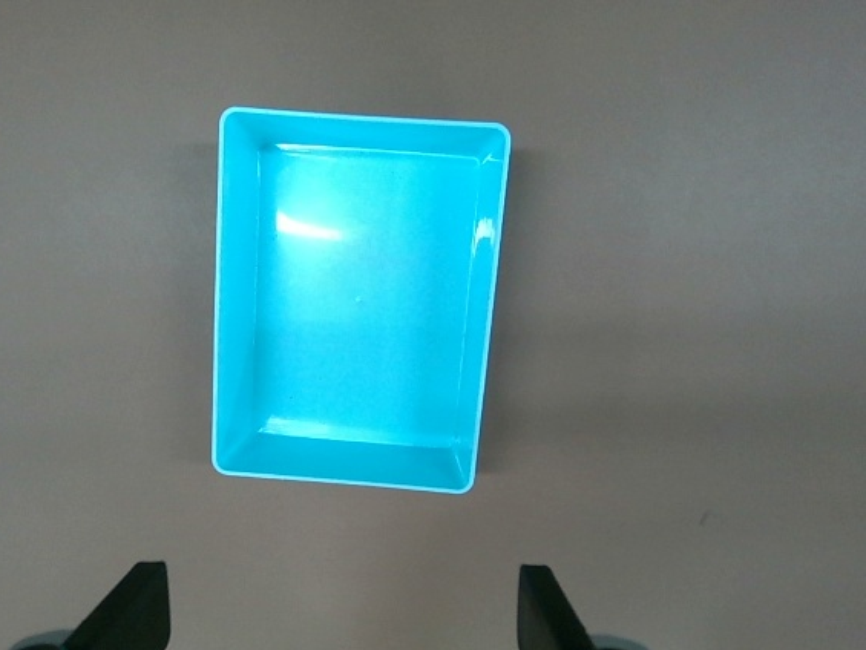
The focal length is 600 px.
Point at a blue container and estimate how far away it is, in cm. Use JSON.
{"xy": [360, 223], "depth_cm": 60.0}
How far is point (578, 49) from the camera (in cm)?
56.3
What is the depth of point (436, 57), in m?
0.568
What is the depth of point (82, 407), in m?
0.645
